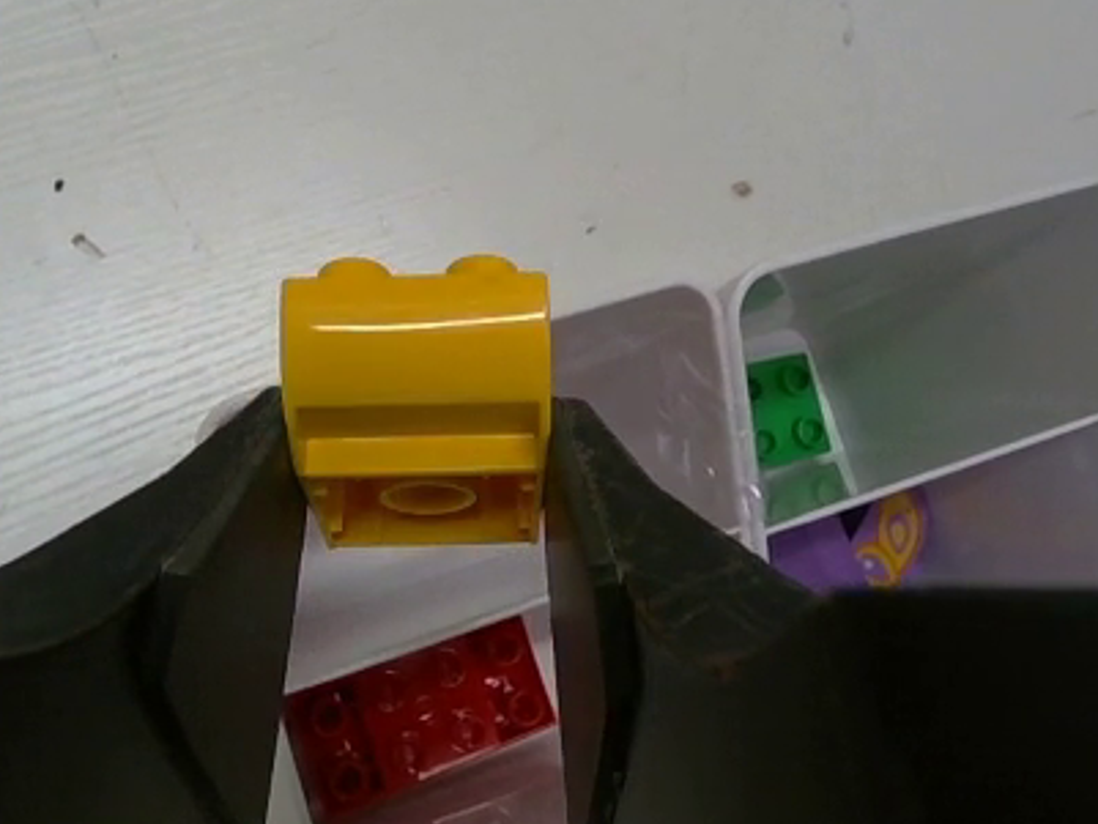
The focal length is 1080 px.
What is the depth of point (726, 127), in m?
0.359
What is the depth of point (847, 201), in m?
0.362
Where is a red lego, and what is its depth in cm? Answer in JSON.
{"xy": [403, 721], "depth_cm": 27.2}
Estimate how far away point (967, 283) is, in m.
0.266
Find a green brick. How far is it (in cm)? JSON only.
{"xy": [792, 433], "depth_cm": 32.3}
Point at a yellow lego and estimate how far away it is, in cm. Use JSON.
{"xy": [414, 373], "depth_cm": 12.7}
